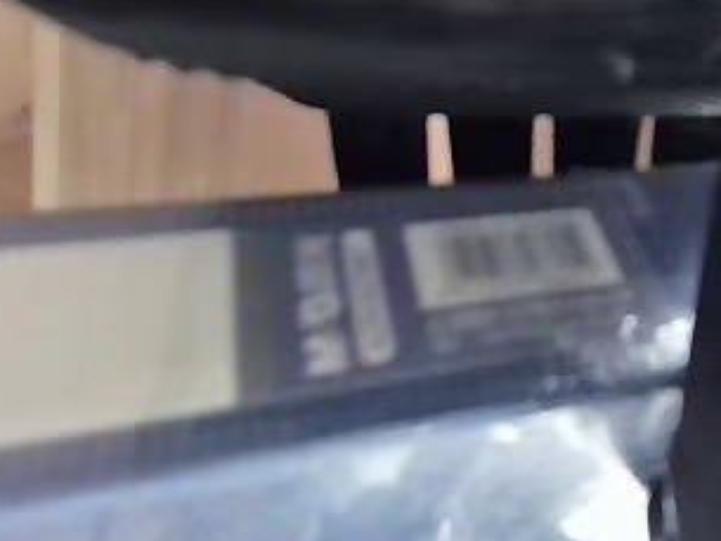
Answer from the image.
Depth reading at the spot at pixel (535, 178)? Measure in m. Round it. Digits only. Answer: 0.09
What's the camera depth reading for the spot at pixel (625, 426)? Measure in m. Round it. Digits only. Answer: 0.08
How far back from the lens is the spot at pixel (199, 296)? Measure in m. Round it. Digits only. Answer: 0.09
